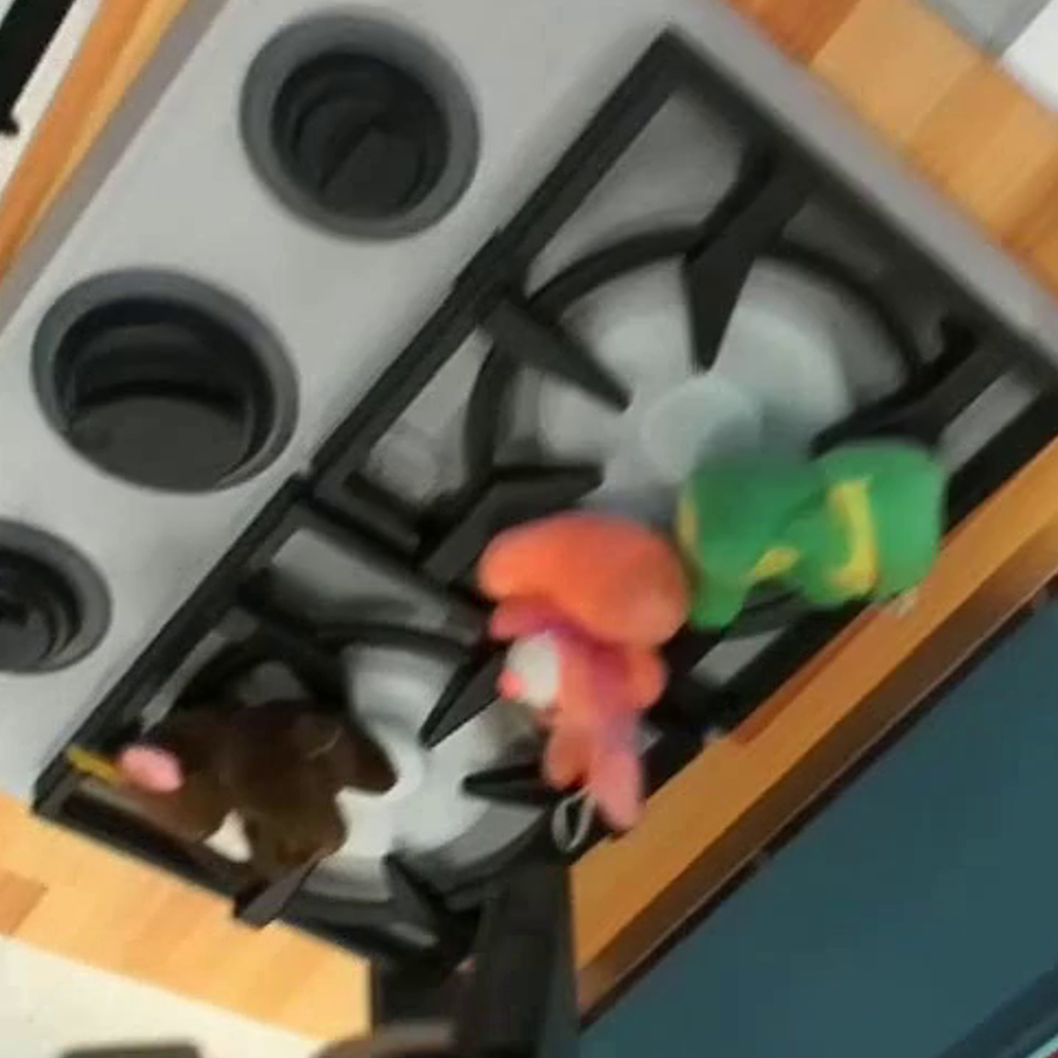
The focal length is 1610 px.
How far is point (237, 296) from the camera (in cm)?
35.8
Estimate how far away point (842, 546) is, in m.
0.35
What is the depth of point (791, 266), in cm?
35.6
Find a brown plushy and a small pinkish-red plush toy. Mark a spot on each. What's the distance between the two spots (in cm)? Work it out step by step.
Brown plushy: at (255, 761), depth ≈ 39.7 cm
Small pinkish-red plush toy: at (585, 575), depth ≈ 36.9 cm
Gap across the image ≈ 9.5 cm
Depth gap = 39.7 − 36.9 = 2.8 cm
Straight-line distance = √(gap across the image² + depth gap²) = √(9.5² + 2.8²) = 9.9 cm
